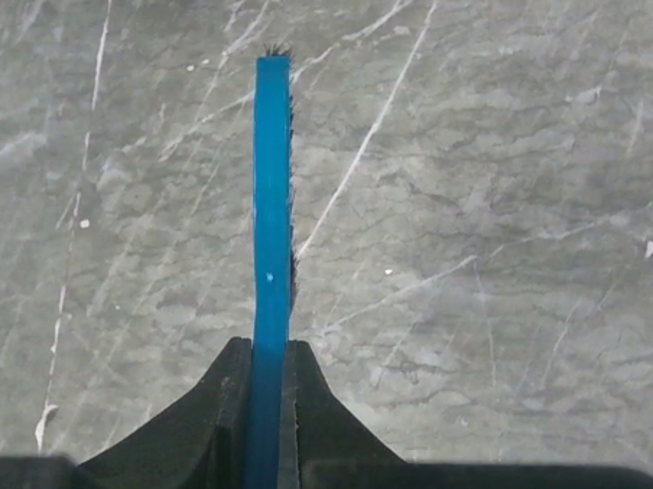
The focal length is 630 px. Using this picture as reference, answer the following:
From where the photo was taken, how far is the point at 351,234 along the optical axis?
1.168ft

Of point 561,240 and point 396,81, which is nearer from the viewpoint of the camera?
point 561,240

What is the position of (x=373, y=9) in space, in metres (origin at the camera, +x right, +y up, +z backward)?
(0.026, 0.135, -0.367)

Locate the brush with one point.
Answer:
(273,219)

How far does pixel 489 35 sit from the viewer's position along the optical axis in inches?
13.72

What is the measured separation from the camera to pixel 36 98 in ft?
1.40

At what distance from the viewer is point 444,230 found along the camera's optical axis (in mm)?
343

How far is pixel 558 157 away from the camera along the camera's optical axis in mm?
332

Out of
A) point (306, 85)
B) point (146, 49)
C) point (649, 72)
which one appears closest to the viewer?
point (649, 72)

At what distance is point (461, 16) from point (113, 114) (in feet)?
0.73

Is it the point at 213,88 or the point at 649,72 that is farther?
the point at 213,88

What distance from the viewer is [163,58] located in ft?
1.32

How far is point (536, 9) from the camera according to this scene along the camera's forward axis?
34.3 cm

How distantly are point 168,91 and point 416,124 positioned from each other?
16.0cm

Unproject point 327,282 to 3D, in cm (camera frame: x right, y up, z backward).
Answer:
(0.0, -2.2, -35.7)

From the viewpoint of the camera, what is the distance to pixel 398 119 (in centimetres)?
35.6

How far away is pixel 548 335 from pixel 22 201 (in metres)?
0.34

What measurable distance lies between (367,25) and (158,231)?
17.6cm
